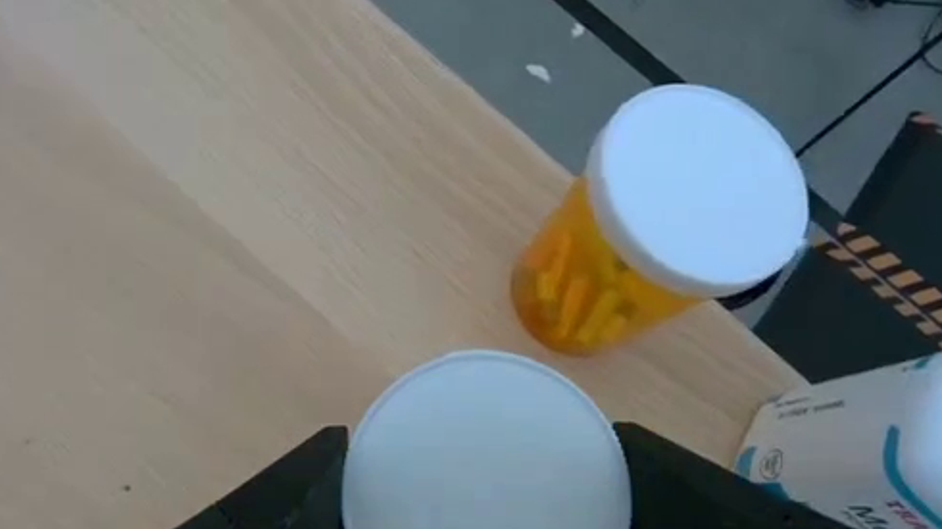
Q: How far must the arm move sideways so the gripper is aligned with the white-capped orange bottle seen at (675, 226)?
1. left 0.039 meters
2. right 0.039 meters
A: 2
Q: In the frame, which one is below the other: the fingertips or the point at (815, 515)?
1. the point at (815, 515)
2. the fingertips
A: 1
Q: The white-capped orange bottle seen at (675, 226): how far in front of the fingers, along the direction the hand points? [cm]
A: 2.3 centimeters
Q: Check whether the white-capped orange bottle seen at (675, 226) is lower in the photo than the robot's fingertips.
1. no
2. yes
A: 1
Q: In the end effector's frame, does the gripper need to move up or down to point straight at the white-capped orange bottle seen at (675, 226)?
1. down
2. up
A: 2
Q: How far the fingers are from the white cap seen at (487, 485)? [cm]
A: 1.4 centimeters
